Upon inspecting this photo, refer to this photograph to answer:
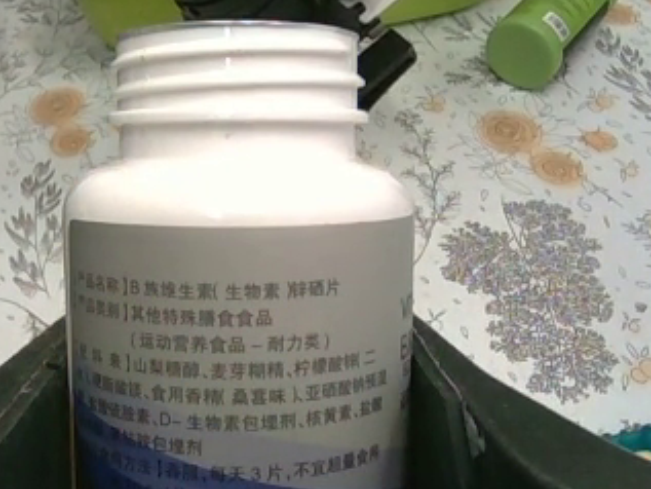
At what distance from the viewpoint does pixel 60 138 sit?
0.52 metres

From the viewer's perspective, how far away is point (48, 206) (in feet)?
1.58

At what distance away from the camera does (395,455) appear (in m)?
0.11

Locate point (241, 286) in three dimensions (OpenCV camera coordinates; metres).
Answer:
(-0.010, 0.005, 0.095)

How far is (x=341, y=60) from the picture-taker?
10.7 cm

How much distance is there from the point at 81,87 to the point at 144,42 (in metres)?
0.48

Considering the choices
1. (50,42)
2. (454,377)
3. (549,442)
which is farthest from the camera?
(50,42)

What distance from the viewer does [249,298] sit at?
0.10 metres

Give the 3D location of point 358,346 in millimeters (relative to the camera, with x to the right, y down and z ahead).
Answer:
(4, 13, 102)

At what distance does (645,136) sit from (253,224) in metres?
0.48

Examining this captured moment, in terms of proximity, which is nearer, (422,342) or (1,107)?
(422,342)

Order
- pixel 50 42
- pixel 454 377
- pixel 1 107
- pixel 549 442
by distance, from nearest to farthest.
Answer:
pixel 549 442 < pixel 454 377 < pixel 1 107 < pixel 50 42

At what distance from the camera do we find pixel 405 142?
0.52m

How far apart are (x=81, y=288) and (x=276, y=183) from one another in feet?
0.10

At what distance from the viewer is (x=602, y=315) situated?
0.43 meters

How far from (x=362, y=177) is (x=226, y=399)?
0.109 feet

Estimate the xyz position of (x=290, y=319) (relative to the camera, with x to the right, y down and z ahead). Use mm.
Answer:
(-4, 9, 97)

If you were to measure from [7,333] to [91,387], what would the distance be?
34.9cm

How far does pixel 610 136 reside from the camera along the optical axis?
0.52 m

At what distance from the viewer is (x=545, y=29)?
515 mm

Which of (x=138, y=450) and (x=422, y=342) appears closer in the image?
(x=138, y=450)

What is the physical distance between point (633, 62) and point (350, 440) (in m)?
0.53

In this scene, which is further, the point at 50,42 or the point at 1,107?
the point at 50,42
